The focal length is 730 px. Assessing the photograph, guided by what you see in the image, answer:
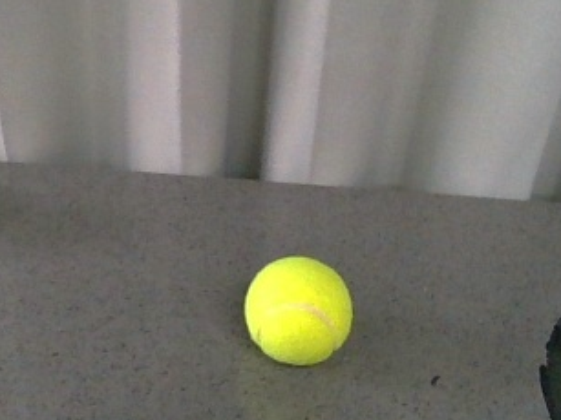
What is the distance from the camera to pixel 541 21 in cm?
59.8

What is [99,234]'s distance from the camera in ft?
1.892

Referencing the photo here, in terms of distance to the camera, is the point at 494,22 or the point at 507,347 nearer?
the point at 507,347

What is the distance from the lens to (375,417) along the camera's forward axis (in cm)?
45.3

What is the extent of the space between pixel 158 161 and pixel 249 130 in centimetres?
8.8

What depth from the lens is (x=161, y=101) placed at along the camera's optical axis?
2.042 ft

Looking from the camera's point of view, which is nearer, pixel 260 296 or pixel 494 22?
pixel 260 296

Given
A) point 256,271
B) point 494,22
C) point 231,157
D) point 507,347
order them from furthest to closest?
point 231,157 > point 494,22 > point 256,271 > point 507,347

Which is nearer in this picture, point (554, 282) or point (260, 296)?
point (260, 296)

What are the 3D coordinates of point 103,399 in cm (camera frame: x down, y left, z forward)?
(11.5, 10.8, 43.7)

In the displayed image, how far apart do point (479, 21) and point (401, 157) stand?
0.145 metres

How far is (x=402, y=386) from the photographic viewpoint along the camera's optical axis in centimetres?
47.7

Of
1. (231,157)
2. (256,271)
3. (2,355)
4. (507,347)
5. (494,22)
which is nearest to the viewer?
(2,355)

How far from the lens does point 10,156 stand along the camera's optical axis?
0.643 metres

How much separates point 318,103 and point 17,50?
261 millimetres

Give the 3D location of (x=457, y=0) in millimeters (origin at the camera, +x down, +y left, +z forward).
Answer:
(-170, -142, 606)

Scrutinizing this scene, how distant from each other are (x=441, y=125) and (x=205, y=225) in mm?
231

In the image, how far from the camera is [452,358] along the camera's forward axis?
1.653 ft

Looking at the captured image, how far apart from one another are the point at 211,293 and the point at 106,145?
0.217 m

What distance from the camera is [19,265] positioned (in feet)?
1.745

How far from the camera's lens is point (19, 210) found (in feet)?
1.938

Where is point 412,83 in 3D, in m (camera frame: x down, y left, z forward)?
(-0.111, -0.112, 0.649)

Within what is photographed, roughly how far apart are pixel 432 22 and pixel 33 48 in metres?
0.337
